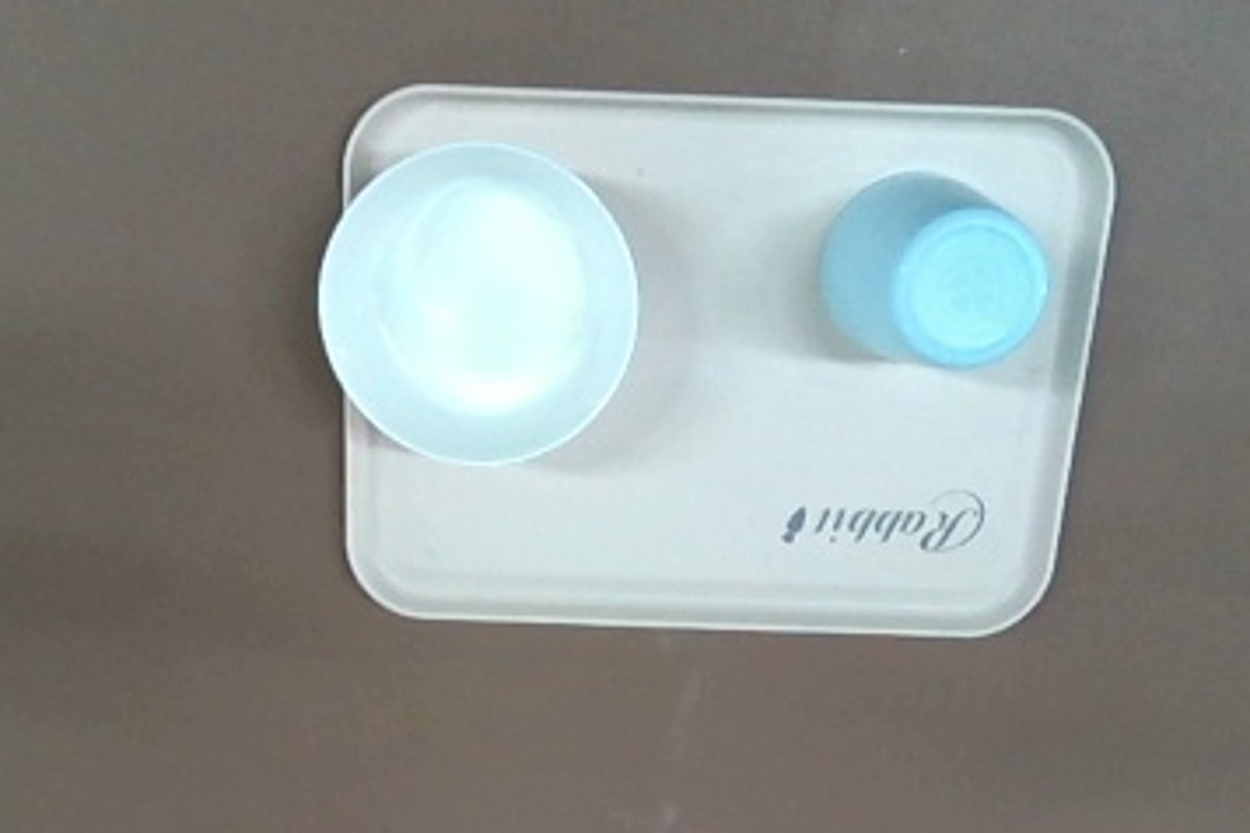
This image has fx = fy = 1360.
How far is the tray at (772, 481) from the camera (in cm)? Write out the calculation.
Actual span ~ 22.2 cm
Edges: (710, 629), (731, 101)
Span in the image = sqrt((731 - 710)**2 + (629 - 101)**2) = 528 px
Depth = focal length * actual span / span in the image = 1360 * 22.2 / 528 = 57.2 cm
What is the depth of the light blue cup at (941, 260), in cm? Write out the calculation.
Actual span ~ 6.3 cm
Edges: (892, 359), (975, 193)
Span in the image = sqrt((975 - 892)**2 + (359 - 193)**2) = 186 px
Depth = focal length * actual span / span in the image = 1360 * 6.3 / 186 = 46.1 cm
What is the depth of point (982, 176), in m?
0.54
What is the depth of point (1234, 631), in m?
0.61
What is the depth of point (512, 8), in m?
0.53
